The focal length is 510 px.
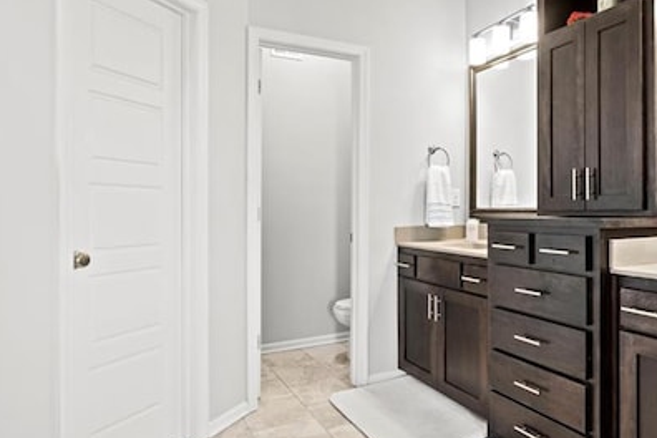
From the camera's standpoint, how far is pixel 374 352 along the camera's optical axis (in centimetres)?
323

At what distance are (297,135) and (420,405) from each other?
7.49ft

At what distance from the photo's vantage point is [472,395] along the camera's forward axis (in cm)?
260

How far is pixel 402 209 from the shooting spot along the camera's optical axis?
129 inches

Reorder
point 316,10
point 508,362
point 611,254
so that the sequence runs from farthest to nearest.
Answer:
point 316,10, point 508,362, point 611,254

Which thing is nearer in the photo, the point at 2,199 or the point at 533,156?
the point at 2,199

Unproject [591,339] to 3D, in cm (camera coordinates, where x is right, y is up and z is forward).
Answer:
(95, -43, 174)

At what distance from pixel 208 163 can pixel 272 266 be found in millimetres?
1660

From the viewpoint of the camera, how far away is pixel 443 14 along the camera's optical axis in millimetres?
3387

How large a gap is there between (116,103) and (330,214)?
7.53ft

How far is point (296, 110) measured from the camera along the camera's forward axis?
4114 millimetres

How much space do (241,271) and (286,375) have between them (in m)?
1.05

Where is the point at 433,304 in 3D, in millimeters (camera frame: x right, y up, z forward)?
(613, -491, 2896)

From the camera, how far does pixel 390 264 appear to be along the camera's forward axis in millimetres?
3269

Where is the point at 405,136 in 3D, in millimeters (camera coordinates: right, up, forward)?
(509, 532, 3281)

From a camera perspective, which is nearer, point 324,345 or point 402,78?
point 402,78

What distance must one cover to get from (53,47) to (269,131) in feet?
7.43

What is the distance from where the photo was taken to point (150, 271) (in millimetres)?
2356

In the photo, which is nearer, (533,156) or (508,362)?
(508,362)

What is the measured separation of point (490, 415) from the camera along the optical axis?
2.27 meters

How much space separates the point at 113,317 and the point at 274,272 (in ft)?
6.27

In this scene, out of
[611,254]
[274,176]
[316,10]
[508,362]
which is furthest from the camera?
[274,176]

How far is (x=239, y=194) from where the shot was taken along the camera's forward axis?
107 inches
